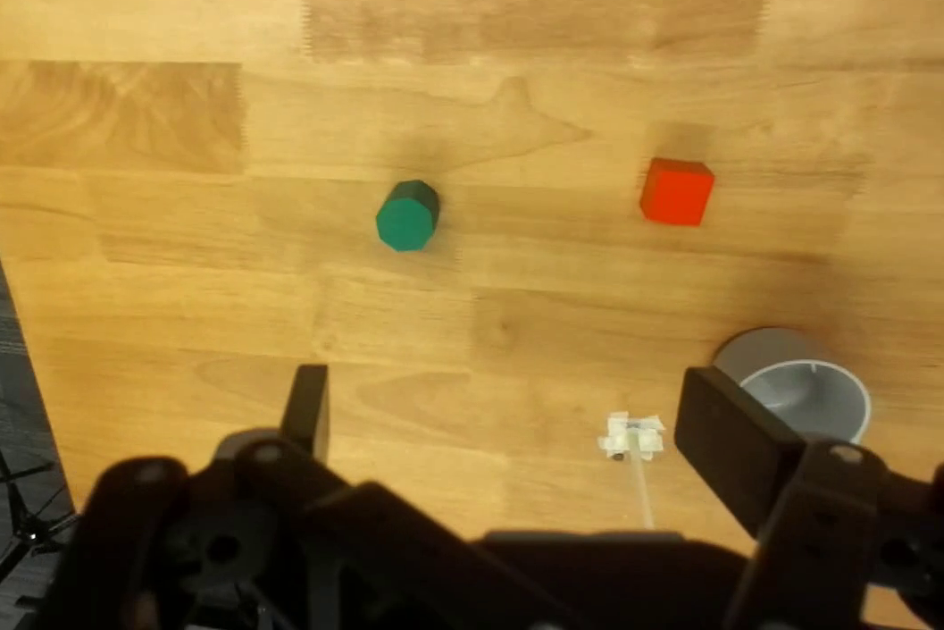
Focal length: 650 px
Euclidean distance the many-sided green block at (410, 211) to the red cube at (680, 180) (inches): 6.5
the many-sided green block_width (inches): 1.5
depth to the many-sided green block (inches): 16.7
the red cube breadth (inches): 1.5
